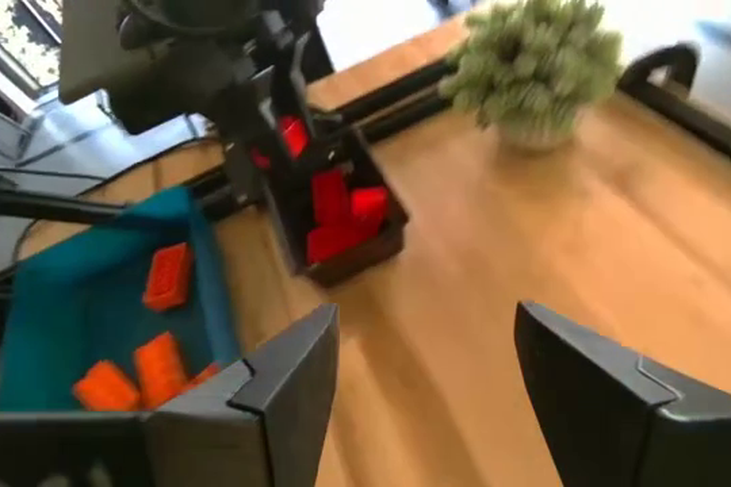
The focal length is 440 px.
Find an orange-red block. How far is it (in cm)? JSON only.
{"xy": [164, 296], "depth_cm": 42.4}
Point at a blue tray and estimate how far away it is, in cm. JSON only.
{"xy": [80, 322], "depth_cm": 45.7}
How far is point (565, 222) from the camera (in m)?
0.392
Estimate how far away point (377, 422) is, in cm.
32.8
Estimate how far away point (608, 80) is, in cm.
37.6
